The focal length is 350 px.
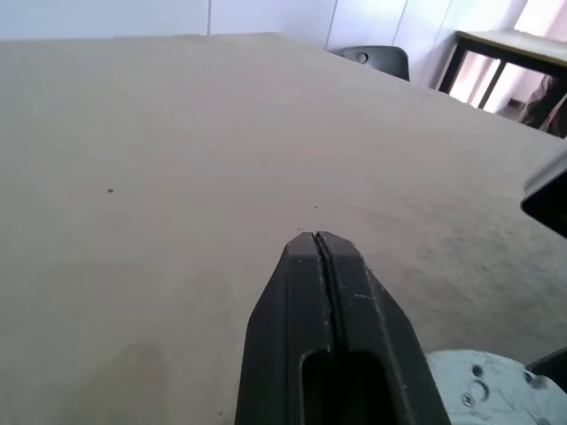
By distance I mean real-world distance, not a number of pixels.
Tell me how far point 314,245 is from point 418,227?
0.632ft

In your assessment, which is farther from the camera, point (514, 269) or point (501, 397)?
point (514, 269)

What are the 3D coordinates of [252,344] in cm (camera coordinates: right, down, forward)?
(-0.6, 2.4, 6.3)

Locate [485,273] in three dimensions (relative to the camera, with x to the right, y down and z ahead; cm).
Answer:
(13.1, 4.0, 22.7)

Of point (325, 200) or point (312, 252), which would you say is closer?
point (312, 252)

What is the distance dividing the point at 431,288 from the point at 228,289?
121 mm

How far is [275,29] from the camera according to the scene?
0.799 m

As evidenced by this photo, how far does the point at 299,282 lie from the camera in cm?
7.0

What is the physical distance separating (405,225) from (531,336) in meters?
0.100

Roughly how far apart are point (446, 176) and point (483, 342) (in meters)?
0.194

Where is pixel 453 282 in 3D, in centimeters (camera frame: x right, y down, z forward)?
(10.3, 4.4, 21.4)

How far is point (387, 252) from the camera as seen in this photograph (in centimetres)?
22.5

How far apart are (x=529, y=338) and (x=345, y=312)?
181mm

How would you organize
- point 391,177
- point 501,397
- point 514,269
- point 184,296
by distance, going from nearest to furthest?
point 501,397
point 184,296
point 514,269
point 391,177

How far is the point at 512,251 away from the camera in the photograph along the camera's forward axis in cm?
25.3

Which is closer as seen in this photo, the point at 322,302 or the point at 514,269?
the point at 322,302

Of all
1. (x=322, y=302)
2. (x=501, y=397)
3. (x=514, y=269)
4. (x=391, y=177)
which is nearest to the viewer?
(x=322, y=302)

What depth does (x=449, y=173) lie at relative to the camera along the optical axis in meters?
0.344

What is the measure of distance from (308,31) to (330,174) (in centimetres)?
71.4

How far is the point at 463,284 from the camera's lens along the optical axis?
21.4 centimetres

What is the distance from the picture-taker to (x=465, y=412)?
10.4 cm

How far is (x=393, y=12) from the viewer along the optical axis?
1.075 metres

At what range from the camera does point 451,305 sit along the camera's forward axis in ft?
0.651
